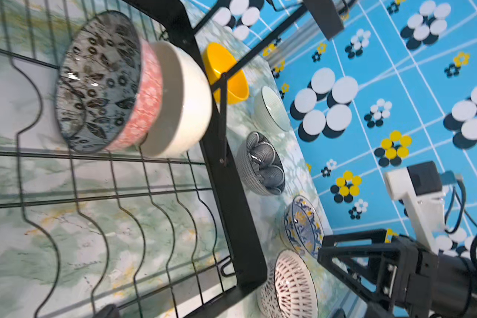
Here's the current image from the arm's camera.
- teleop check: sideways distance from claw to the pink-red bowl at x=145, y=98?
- Close to 7.4 cm to the left.
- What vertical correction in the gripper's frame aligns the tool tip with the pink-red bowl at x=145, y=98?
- The gripper should go 5.1 cm up.
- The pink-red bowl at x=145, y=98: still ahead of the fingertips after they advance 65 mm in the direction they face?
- yes
